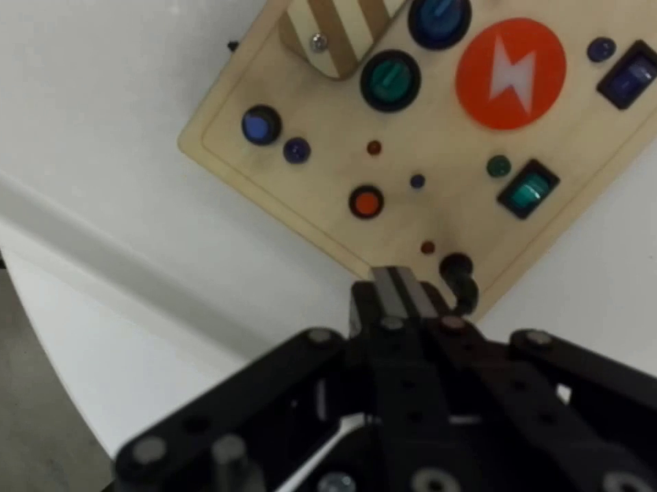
<question>distance camera pixel 204,104</question>
<answer>193 mm</answer>
<question>what depth is the red indicator located at 428,248 at</question>
<answer>211 mm</answer>
<question>Calculate the distance from the black-collared orange push button located at 367,203 to pixel 419,446.</question>
<answer>130 mm</answer>
<question>Estimate the real-world distance between the light-wood button board located at 324,188 and pixel 2,188.</question>
<answer>154 mm</answer>
<question>Taking 100 mm as the threshold, is pixel 380,79 beyond it from the camera? (Y/N)</question>
<answer>Y</answer>
<question>Checking: how far is pixel 633,222 from my camera right now?</question>
<answer>242 mm</answer>
<question>Out of the light-wood button board located at 324,188 and pixel 419,446, which is closer in?</question>
<answer>Pixel 419,446</answer>
<question>i need the depth for pixel 2,188</question>
<answer>228 mm</answer>
